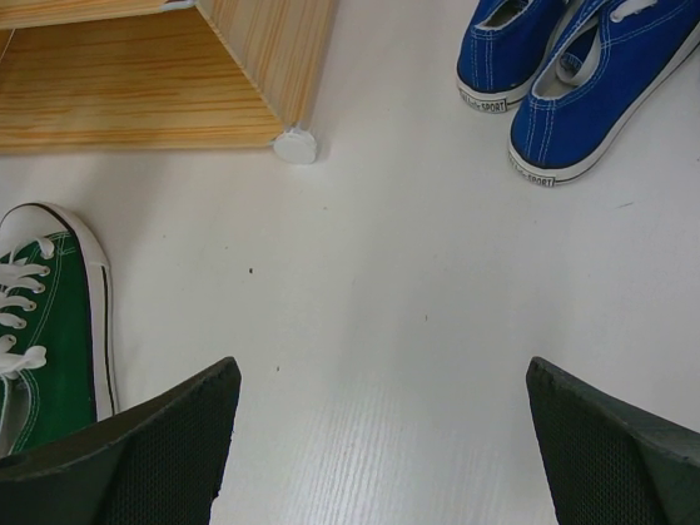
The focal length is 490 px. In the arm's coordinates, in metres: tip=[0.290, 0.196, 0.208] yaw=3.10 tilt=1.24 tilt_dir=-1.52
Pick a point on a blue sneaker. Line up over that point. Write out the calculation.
Blue sneaker: pixel (619, 46)
Going straight down, the gripper lands at: (457, 432)
Error right in the picture ≈ 0.131 m
Error up in the picture ≈ 0.243 m
Picture right, in the arm's axes = (cos(yaw), sin(yaw)) = (cos(3.10), sin(3.10)) = (-0.999, 0.042)
Picture up, in the arm's axes = (-sin(yaw), cos(yaw)) = (-0.042, -0.999)
Move = error right × picture right + error up × picture up = 0.131 × (-0.999, 0.042) + 0.243 × (-0.042, -0.999) = (-0.141, -0.237) m
Target = tip + move = (0.290, 0.196) + (-0.141, -0.237) = (0.149, -0.041) m
Distance to move = √((-0.141)² + (-0.237)²) = 0.276 m
Already lined up (within 0.02 m)? 0.276 ≥ 0.02, so no
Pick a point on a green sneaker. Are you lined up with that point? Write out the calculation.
Green sneaker: pixel (51, 372)
Going straight down, the gripper lands at: (457, 432)
Error right in the picture ≈ -0.294 m
Error up in the picture ≈ 0.047 m
Picture right, in the arm's axes = (cos(yaw), sin(yaw)) = (cos(3.10), sin(3.10)) = (-0.999, 0.042)
Picture up, in the arm's axes = (-sin(yaw), cos(yaw)) = (-0.042, -0.999)
Move = error right × picture right + error up × picture up = -0.294 × (-0.999, 0.042) + 0.047 × (-0.042, -0.999) = (0.292, -0.059) m
Target = tip + move = (0.290, 0.196) + (0.292, -0.059) = (0.582, 0.137) m
Distance to move = √(0.292² + (-0.059)²) = 0.298 m
Lined up (within 0.02 m)? 0.298 ≥ 0.02, so no
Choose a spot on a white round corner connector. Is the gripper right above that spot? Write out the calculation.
White round corner connector: pixel (296, 144)
Going straight down, the gripper lands at: (457, 432)
Error right in the picture ≈ -0.117 m
Error up in the picture ≈ 0.233 m
Picture right, in the arm's axes = (cos(yaw), sin(yaw)) = (cos(3.10), sin(3.10)) = (-0.999, 0.042)
Picture up, in the arm's axes = (-sin(yaw), cos(yaw)) = (-0.042, -0.999)
Move = error right × picture right + error up × picture up = -0.117 × (-0.999, 0.042) + 0.233 × (-0.042, -0.999) = (0.107, -0.238) m
Target = tip + move = (0.290, 0.196) + (0.107, -0.238) = (0.397, -0.042) m
Distance to move = √(0.107² + (-0.238)²) = 0.261 m
Lined up (within 0.02 m)? 0.261 ≥ 0.02, so no
